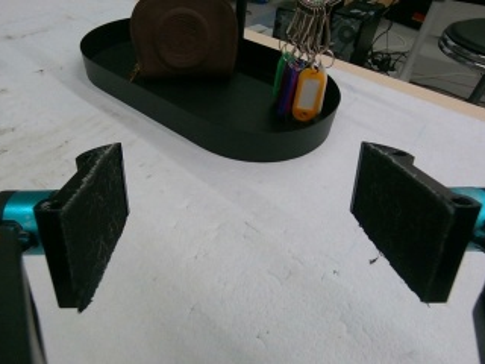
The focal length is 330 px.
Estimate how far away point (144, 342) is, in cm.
16.8
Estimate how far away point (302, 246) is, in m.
0.21
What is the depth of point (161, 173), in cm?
25.7
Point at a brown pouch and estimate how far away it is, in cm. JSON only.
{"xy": [184, 29], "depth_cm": 32.8}
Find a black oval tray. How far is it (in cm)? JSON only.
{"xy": [219, 111], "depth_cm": 32.2}
